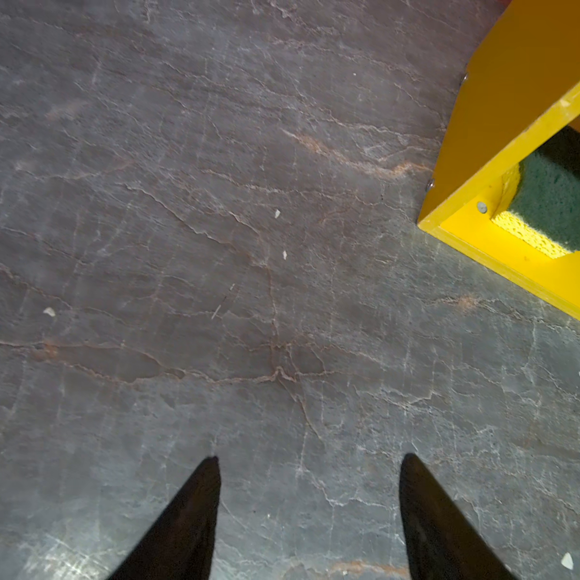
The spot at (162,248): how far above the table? approximately 0.0 cm
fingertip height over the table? approximately 10.4 cm
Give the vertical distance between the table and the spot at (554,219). approximately 3.4 cm
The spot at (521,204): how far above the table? approximately 3.5 cm
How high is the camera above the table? approximately 20.6 cm
